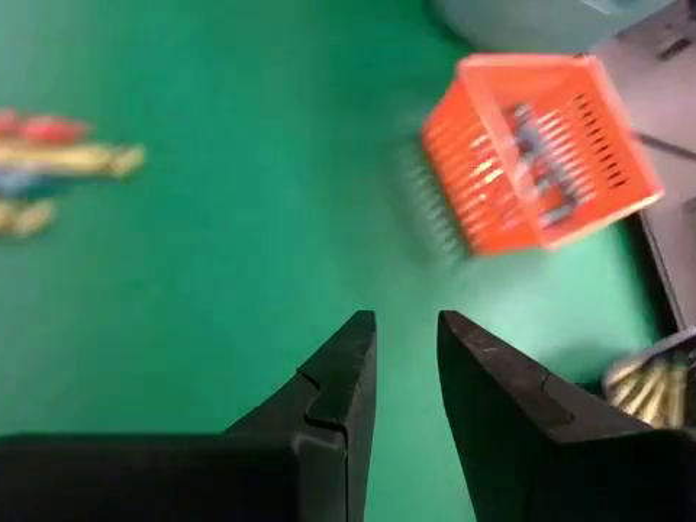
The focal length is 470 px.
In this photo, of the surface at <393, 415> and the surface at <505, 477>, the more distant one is the surface at <393, 415>.
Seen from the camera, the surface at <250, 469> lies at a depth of 3 cm.
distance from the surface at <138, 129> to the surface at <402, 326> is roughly 15 cm
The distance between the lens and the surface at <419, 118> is 30 cm.
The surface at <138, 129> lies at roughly 21 cm from the camera.
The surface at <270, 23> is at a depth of 26 cm.
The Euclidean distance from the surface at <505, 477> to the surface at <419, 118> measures 26 cm.
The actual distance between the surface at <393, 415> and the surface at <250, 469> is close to 20 cm.
